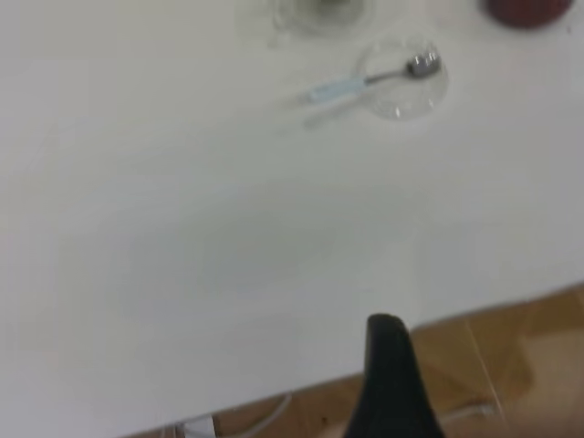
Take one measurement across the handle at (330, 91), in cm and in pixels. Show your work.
Physical size ≈ 5.6 cm
Endpoints: (308, 98), (365, 82)
Size in pixels = sqrt((365 - 308)^2 + (98 - 82)^2) = 59 px
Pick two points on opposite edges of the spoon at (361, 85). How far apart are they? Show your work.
Physical size ≈ 13.0 cm
Endpoints: (310, 102), (440, 60)
Size in pixels = sqrt((440 - 310)^2 + (102 - 60)^2) = 137 px
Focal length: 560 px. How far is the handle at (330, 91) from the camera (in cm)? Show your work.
Depth = focal length * physical size / size in pixels = 560 * 5.6 / 59 = 53.2 cm
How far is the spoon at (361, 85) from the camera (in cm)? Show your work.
Depth = focal length * physical size / size in pixels = 560 * 13.0 / 137 = 53.1 cm
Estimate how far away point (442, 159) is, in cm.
50.7
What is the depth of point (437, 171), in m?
0.503
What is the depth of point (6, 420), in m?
0.438
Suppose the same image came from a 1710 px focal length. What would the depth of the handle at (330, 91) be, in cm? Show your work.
Depth = focal length * physical size / size in pixels = 1710 * 5.6 / 59 = 162.3 cm
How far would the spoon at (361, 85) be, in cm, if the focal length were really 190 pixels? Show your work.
Depth = focal length * physical size / size in pixels = 190 * 13.0 / 137 = 18.0 cm
